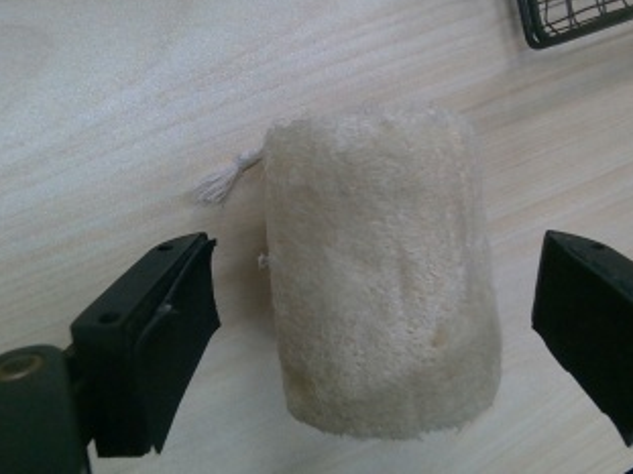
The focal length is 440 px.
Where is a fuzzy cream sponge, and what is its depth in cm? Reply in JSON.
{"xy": [387, 326], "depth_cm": 10.4}
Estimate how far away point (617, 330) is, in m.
0.074
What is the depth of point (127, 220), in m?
0.140
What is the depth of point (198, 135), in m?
0.142
